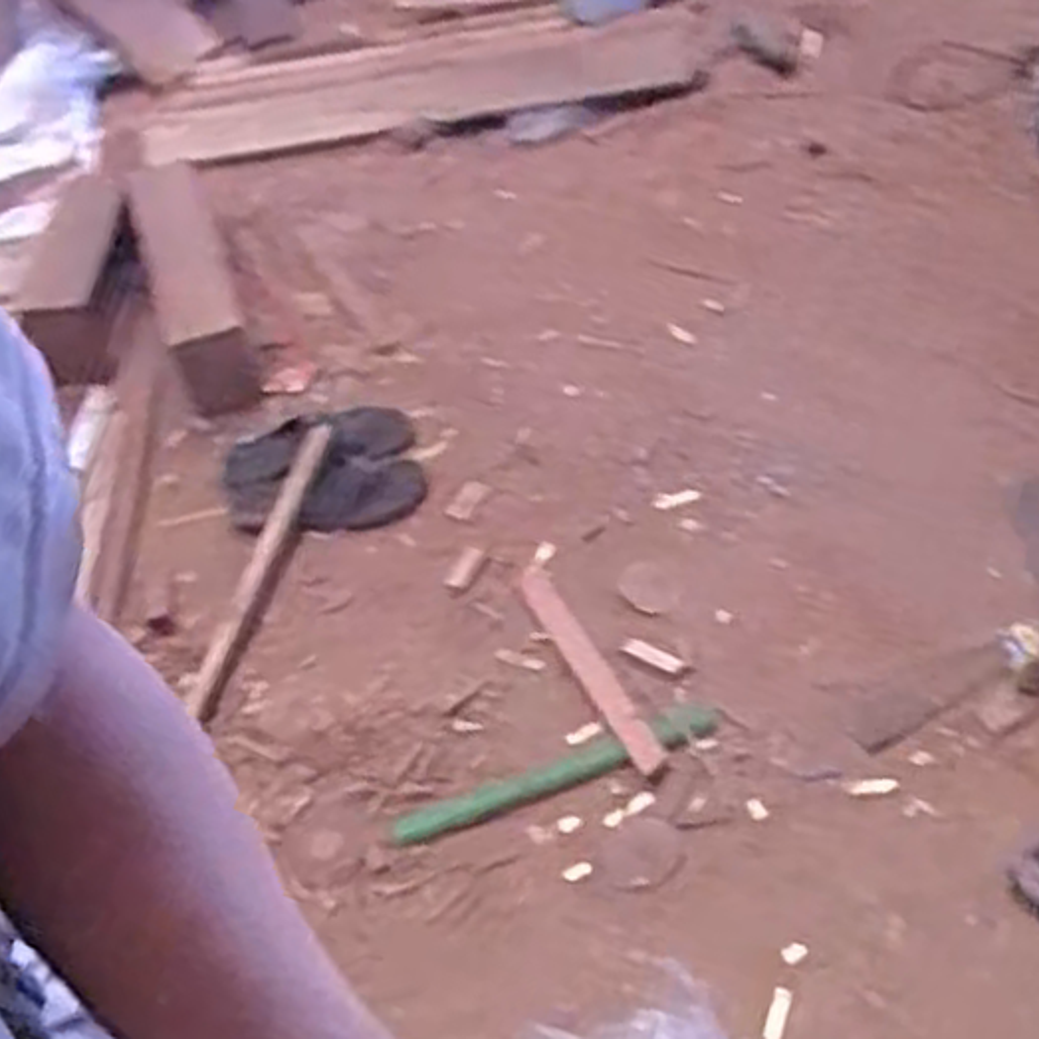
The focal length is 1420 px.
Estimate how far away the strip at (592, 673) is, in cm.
176.9
